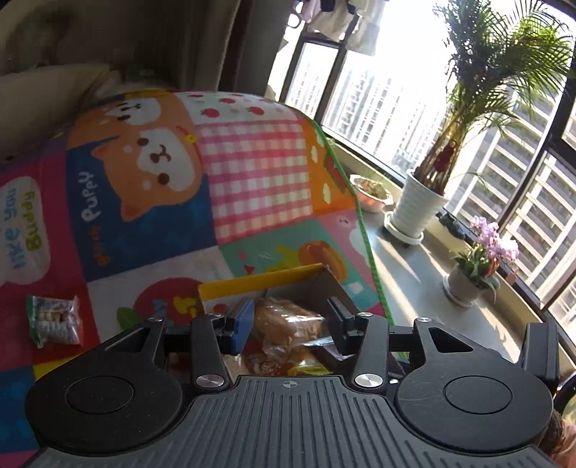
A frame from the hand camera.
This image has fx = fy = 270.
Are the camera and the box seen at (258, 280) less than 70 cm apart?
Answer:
yep
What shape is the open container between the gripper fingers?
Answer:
Rectangular
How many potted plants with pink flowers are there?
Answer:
There is one potted plant with pink flowers.
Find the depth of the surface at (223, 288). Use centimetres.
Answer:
26.2 cm
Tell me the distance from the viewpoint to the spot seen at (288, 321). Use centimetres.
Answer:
24.7 cm
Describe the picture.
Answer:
A black gripper is over an open box of wrapped items on a colorful cartoon-patterned mat, beside a windowsill with potted plants and tall buildings outside.
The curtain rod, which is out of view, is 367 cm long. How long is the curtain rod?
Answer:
367 cm
